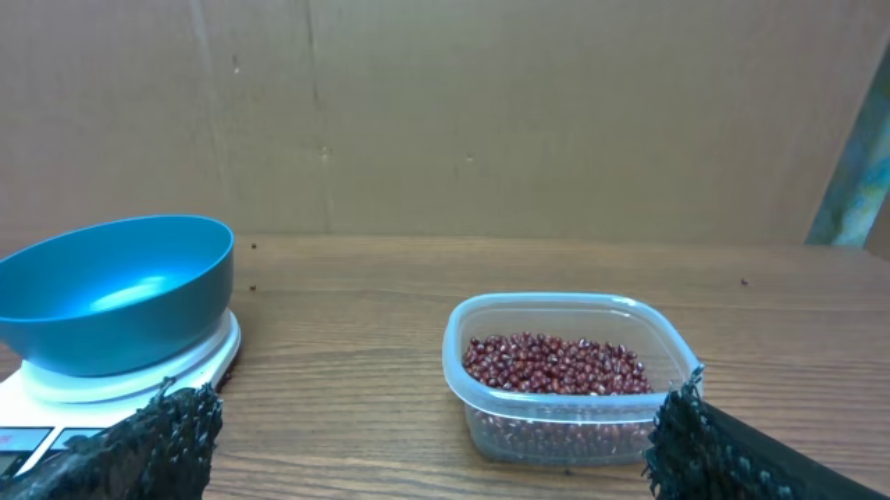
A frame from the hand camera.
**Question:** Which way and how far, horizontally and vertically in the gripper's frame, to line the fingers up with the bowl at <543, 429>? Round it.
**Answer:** right 0.06m, down 0.13m

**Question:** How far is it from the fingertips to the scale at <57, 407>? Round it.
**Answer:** 0.35m

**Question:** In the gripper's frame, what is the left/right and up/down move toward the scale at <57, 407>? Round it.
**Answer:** left 0.26m, down 0.16m

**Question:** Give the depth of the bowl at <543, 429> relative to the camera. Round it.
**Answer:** 0.26m

